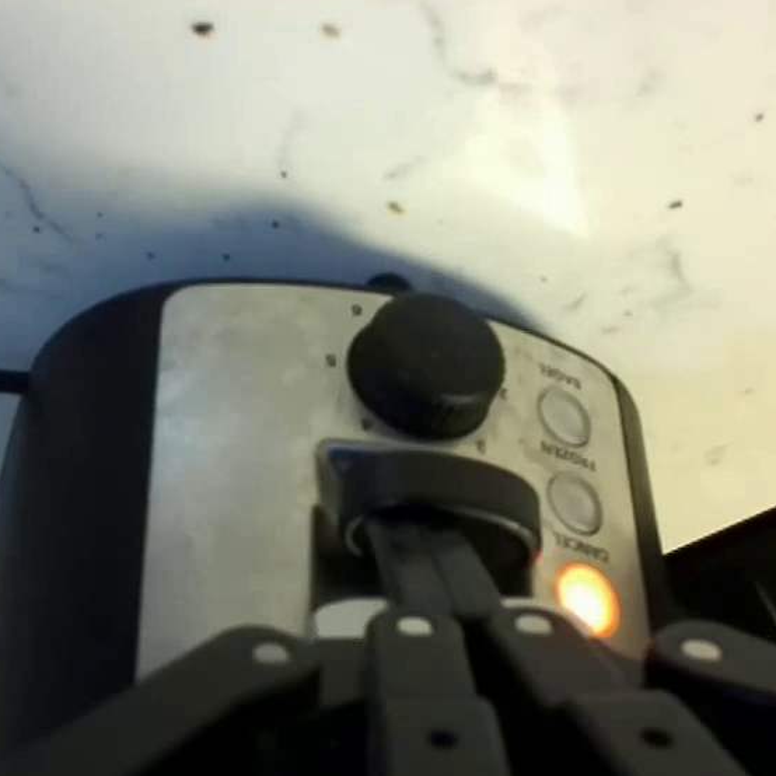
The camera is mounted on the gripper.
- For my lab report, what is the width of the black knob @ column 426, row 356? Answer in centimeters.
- about 2.9 cm
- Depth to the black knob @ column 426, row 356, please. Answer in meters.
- about 0.200 m
